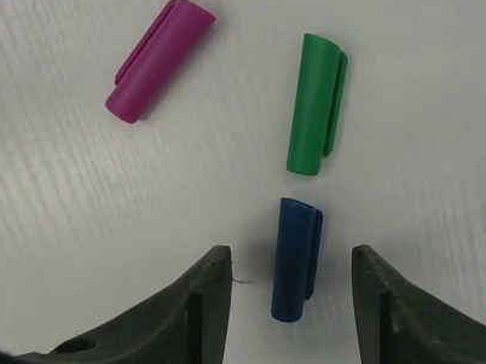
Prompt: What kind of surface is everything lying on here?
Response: Everything is lying on a plain, pale greyish surface.

Prompt: In the real world, how wide is the magenta cap at (160, 59), in centimetres? Digits only.
Response: 1.5

Prompt: Camera distance of the magenta cap at (160, 59), in centimetres? Digits only.
Response: 14.1

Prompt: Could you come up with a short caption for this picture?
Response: Magenta, green and blue caps with clips lie scattered and waiting to be picked up.

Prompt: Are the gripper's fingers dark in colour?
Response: Yes, both of the gripper's fingers look dark grey or black.

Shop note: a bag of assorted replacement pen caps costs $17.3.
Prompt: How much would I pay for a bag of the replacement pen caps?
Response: $17.3

Prompt: Please estimate the real-world length of the magenta cap at (160, 59), taking its longest visible dimension. In centimetres, please. Digits only.
Response: 4.1

